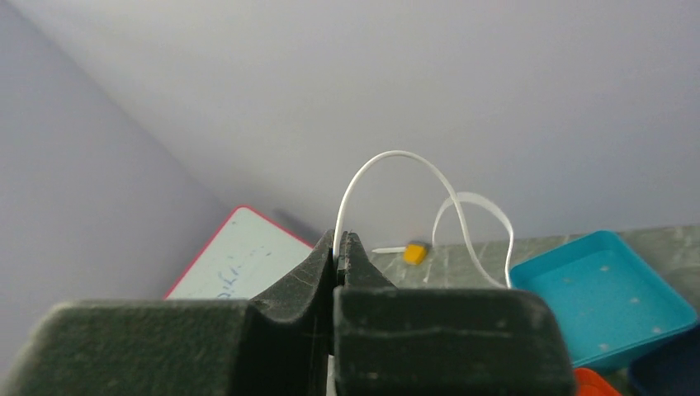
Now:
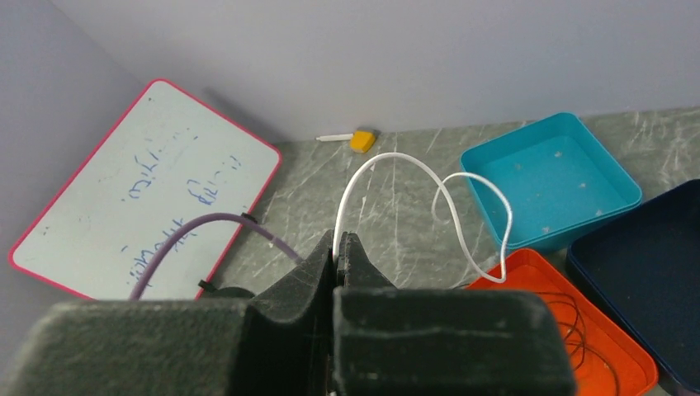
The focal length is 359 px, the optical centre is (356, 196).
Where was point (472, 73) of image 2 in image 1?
[511, 197]
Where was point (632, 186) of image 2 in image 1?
[683, 304]
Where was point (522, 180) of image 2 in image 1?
[573, 294]
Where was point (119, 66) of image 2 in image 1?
[209, 194]
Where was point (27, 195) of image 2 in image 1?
hidden
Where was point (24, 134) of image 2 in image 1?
[136, 256]
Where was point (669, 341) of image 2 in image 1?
out of view
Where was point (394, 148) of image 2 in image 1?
[445, 260]
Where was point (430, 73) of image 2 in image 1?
[473, 197]
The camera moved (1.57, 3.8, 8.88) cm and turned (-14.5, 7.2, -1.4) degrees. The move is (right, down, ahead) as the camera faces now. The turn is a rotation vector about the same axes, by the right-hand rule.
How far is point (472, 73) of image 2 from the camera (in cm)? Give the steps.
Match in image 1: (511, 197)
Lens distortion: small
Without the rotation = (511, 197) rotated by (14.5, -7.2, 1.4) degrees = (465, 109)
Shift in y = 109 - 73 = 36 px
Pixels from centre = 109 - 196 = -87 px
Depth = (focal length · move down - pixels from centre · move ahead) / shift = (359 · 3.8 - (-87) · 8.88) / 36 = (1364.2 - (-772.56)) / 36 = 2136.76 / 36 = 59.4 cm
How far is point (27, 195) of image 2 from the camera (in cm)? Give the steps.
Match in image 1: hidden, so can't triangulate
Depth ≈ 64.7 cm
